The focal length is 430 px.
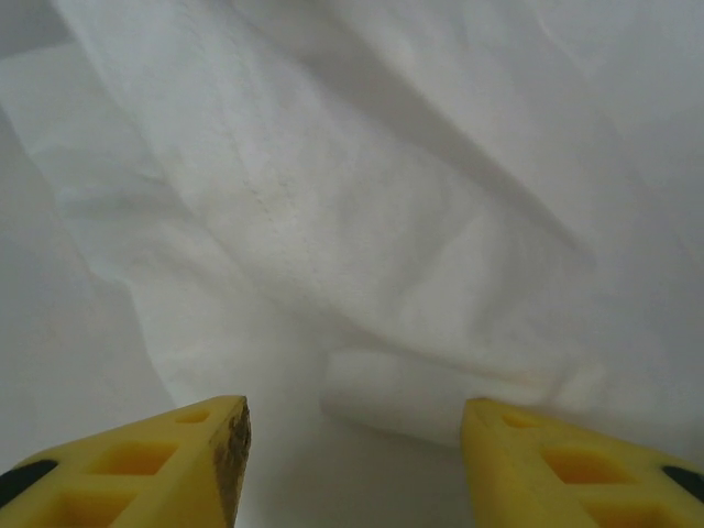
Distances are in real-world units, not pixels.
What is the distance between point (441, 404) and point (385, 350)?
2.0 cm

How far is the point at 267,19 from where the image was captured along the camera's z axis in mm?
166

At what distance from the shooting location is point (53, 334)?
14.8 centimetres

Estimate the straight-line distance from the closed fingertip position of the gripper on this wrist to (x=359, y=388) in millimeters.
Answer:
22

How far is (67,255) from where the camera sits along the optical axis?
0.516ft

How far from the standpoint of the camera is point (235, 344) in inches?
5.30

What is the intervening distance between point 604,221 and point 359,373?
0.270 feet

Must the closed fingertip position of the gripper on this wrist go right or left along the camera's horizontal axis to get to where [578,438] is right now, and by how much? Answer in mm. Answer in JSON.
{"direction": "right", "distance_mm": 37}

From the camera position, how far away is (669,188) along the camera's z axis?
0.408 feet

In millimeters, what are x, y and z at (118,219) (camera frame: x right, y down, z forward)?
(-85, -16, 158)

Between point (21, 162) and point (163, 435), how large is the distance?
0.163m

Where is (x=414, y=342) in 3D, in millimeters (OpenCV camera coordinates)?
(16, 20, 109)

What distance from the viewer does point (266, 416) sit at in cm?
12.6

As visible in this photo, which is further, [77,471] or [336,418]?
[336,418]

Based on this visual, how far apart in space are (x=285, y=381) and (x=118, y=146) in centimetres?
11.6

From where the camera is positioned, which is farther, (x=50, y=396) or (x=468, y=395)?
(x=50, y=396)

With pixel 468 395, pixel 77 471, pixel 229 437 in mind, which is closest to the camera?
pixel 77 471

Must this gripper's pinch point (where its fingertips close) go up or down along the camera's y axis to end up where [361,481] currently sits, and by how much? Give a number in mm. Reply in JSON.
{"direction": "down", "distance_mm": 24}

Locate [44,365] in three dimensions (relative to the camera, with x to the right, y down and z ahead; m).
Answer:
(-0.103, 0.034, 0.145)

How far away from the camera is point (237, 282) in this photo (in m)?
0.141

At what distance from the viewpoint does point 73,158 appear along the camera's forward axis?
17.1 cm

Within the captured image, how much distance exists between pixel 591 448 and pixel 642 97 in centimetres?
11.7

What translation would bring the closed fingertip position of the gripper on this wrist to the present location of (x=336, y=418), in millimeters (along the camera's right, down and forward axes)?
(-5, 9, 26)

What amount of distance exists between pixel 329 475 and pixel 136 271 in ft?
0.308

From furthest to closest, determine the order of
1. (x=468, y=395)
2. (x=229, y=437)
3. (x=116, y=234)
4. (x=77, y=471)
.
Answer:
(x=116, y=234)
(x=468, y=395)
(x=229, y=437)
(x=77, y=471)

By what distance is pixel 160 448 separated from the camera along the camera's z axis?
72mm

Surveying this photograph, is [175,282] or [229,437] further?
[175,282]
